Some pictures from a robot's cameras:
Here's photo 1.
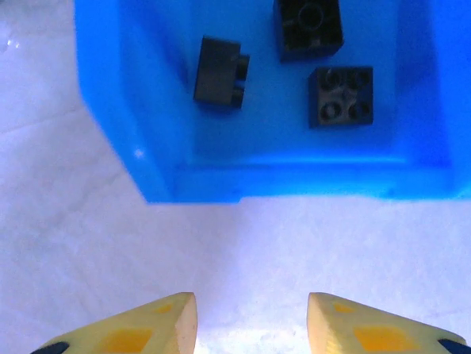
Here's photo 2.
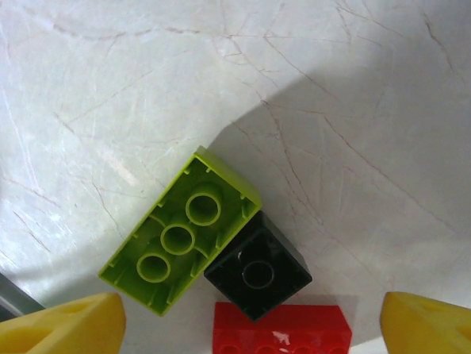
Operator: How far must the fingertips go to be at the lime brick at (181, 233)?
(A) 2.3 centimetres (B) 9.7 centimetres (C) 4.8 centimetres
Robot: (C) 4.8 centimetres
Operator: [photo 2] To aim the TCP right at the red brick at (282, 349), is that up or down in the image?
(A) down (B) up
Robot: (A) down
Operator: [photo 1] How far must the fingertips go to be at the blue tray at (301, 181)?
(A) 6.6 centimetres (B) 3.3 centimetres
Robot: (A) 6.6 centimetres
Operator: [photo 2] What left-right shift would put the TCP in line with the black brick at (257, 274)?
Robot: 0.3 centimetres right
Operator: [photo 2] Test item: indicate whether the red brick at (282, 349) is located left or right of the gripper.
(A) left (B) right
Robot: (B) right
